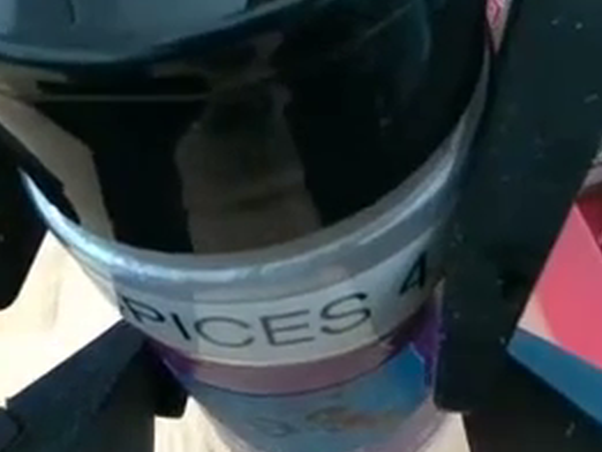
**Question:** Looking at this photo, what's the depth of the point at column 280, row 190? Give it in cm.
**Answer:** About 6.3 centimeters.

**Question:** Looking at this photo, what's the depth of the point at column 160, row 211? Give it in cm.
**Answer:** About 6.4 centimeters.

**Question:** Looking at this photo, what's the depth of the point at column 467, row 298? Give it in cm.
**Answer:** About 7.7 centimeters.

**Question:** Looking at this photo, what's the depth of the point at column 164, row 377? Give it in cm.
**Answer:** About 9.9 centimeters.

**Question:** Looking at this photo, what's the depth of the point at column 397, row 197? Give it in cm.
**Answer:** About 6.7 centimeters.

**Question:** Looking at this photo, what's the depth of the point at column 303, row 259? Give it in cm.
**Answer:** About 6.9 centimeters.

